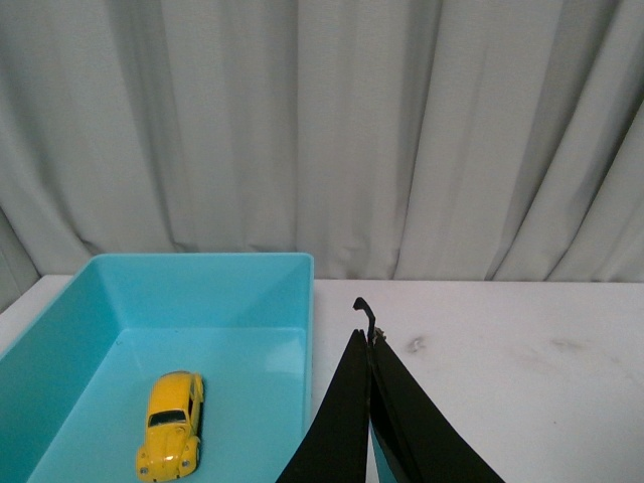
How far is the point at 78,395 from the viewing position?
15.40 inches

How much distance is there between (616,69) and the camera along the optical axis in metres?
0.395

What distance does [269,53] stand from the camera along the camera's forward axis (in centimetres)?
40.3

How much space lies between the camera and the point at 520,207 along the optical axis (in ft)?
1.655

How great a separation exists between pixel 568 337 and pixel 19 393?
1.858ft

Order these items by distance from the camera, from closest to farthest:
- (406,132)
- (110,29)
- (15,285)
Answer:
(110,29) < (406,132) < (15,285)

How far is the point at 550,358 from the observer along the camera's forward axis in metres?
0.454

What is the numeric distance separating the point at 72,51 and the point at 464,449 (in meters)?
0.481

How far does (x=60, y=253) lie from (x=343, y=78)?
1.462 ft

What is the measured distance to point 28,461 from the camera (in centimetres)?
32.5

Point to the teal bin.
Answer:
[256, 266]

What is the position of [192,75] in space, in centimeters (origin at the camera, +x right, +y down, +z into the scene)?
(-13.0, -17.3, 40.4)

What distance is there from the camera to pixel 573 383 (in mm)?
424

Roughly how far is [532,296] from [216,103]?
47.7 cm

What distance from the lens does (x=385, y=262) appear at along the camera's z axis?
55.6 centimetres

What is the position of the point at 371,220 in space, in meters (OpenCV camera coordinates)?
(0.063, -0.034, 0.510)

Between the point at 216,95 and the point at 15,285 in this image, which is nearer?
the point at 216,95

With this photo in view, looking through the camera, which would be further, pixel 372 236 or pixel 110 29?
pixel 372 236
